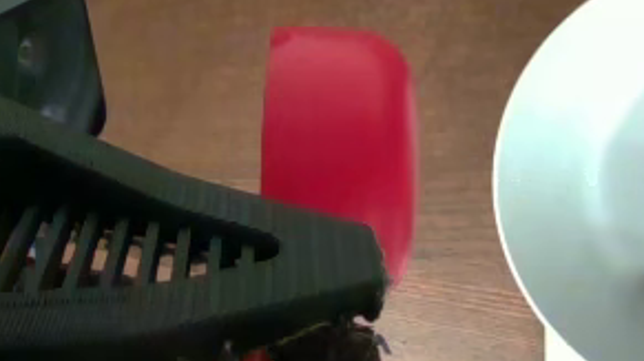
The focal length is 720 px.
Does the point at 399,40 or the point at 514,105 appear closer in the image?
the point at 514,105

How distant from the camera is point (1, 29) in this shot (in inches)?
5.97

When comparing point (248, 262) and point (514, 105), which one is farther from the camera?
point (514, 105)

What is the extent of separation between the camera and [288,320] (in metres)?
0.097

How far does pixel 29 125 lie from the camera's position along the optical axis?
11.4 centimetres

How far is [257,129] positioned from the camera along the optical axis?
0.410 m

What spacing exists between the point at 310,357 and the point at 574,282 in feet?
0.489

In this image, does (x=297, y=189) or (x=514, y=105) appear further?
(x=514, y=105)

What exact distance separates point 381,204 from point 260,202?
2.2cm

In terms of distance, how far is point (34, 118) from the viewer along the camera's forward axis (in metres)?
0.116

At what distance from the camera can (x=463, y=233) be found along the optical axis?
328 millimetres

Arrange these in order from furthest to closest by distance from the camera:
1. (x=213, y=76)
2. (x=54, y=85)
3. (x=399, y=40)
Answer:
(x=213, y=76) → (x=399, y=40) → (x=54, y=85)

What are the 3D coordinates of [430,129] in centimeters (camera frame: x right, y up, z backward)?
(5.0, 2.4, -33.8)

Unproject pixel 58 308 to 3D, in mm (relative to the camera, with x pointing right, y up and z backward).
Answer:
(-32, -16, -86)

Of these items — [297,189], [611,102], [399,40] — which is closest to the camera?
[297,189]

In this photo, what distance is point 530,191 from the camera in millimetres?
231

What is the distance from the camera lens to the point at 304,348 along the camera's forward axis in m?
0.106

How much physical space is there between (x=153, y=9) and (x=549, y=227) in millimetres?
324

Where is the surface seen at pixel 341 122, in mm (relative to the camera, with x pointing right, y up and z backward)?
(3, 10, -122)

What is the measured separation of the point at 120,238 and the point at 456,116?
241 mm

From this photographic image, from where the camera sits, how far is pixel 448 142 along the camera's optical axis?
0.332 m

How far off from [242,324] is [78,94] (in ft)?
0.361

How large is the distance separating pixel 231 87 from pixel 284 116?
307 mm
